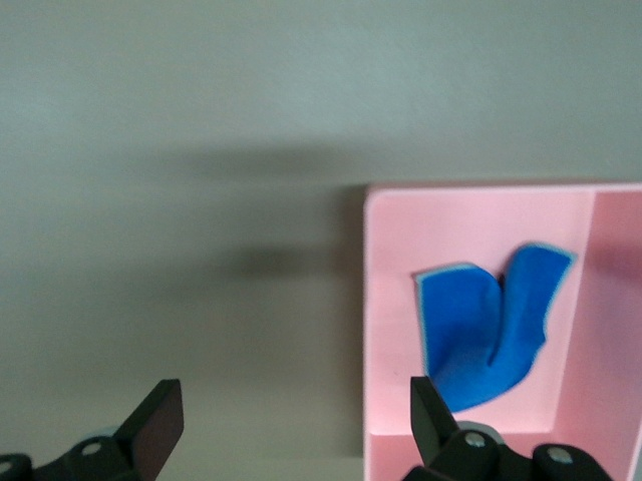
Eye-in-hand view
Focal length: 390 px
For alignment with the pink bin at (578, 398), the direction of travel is right.
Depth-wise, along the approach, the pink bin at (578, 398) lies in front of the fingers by 0.233 meters.
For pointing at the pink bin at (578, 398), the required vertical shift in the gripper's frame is down.
